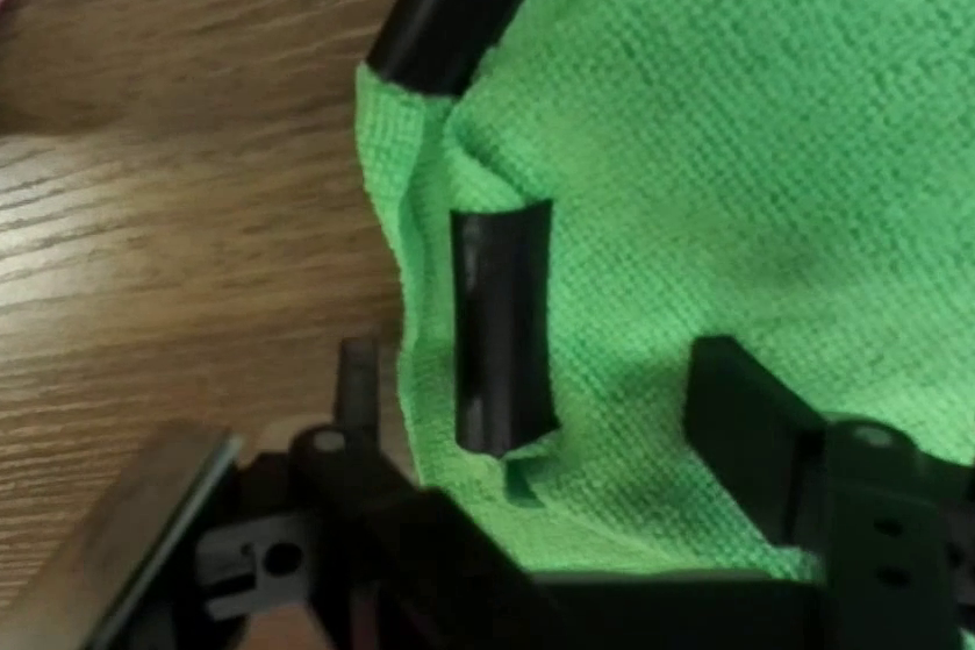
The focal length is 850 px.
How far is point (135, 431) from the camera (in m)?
0.203
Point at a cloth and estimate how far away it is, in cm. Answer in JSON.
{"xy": [804, 91], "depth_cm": 13.6}
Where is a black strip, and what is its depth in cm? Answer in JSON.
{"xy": [500, 242], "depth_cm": 14.8}
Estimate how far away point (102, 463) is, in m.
0.209
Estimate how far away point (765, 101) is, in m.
0.137
